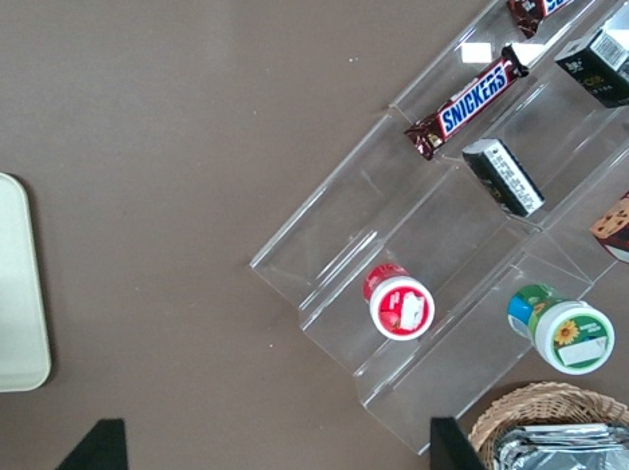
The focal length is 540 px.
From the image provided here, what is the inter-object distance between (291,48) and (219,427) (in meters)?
0.449

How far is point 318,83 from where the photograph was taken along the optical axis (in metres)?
0.581

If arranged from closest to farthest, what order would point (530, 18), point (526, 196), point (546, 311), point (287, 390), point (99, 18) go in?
point (546, 311), point (526, 196), point (530, 18), point (99, 18), point (287, 390)

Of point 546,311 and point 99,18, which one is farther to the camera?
point 99,18

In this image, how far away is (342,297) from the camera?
22.58 inches

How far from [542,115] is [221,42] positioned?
1.163ft

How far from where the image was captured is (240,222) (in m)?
0.607

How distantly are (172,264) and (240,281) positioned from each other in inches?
3.21

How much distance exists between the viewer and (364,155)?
587 mm

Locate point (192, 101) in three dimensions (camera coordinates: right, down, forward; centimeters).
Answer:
(-13.4, -14.7, 58.5)

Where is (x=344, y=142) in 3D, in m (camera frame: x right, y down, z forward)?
(0.033, -0.103, 0.591)

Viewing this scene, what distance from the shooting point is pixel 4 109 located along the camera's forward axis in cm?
59.1

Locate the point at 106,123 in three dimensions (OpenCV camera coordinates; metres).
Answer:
(-0.230, -0.123, 0.593)

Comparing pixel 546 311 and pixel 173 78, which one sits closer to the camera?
pixel 546 311

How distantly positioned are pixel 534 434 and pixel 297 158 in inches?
15.88

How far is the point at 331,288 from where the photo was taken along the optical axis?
1.948ft

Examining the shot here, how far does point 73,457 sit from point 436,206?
1.704 feet

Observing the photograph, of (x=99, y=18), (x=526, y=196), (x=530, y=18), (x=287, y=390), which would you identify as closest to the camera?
(x=526, y=196)

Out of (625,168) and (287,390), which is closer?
(625,168)

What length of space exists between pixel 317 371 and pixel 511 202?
0.304 metres

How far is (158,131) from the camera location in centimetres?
59.2

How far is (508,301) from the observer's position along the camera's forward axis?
18.98 inches

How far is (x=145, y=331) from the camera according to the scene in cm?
62.7
